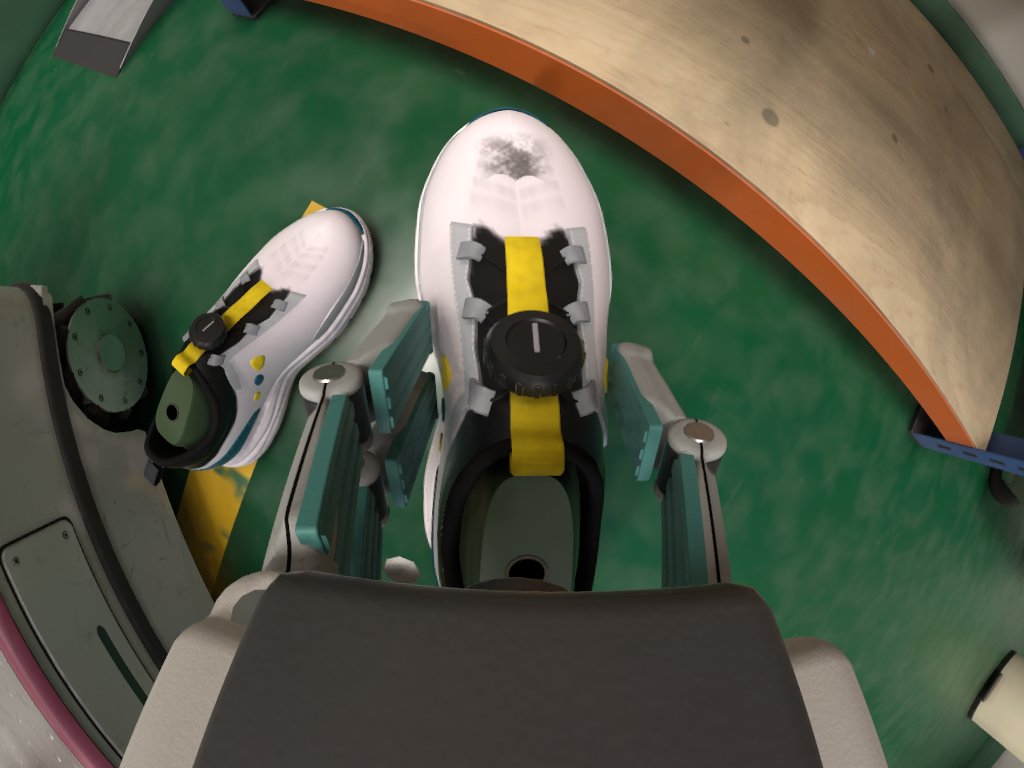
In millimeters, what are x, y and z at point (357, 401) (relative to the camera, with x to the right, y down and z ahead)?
(-34, 4, 92)

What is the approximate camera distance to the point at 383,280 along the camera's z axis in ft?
1.024

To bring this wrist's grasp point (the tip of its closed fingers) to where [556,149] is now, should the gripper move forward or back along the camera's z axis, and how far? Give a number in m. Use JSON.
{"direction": "forward", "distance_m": 0.020}

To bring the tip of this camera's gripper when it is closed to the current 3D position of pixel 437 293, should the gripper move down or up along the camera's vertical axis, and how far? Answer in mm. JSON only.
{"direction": "up", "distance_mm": 31}

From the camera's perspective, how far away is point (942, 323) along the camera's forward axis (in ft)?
0.794

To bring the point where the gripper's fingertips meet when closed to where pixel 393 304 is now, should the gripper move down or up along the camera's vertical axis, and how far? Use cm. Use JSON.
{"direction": "up", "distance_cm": 2.6}

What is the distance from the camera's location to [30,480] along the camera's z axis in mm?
142

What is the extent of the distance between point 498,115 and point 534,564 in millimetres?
162

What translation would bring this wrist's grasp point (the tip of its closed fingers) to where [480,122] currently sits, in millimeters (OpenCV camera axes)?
(-15, -105, 20)

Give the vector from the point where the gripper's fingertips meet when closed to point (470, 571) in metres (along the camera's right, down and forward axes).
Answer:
(-0.014, 0.052, -0.015)

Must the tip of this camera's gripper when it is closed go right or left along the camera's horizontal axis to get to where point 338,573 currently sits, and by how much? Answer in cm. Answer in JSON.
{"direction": "left", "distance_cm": 3.0}

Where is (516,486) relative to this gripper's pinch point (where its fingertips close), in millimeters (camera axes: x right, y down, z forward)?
(-1, 23, -29)

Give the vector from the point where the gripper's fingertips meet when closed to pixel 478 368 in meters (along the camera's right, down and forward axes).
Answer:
(-0.011, -0.005, -0.022)

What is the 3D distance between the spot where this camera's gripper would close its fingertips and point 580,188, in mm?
81

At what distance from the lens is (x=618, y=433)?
13.17 inches

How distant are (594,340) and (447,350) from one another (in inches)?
1.73

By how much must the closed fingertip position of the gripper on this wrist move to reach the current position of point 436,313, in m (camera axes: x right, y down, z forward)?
(-0.028, -0.025, 0.010)

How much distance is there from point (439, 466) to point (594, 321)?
0.243 feet

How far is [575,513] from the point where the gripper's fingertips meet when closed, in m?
0.041

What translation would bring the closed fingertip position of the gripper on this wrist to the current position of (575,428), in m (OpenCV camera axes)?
(0.013, 0.009, -0.029)
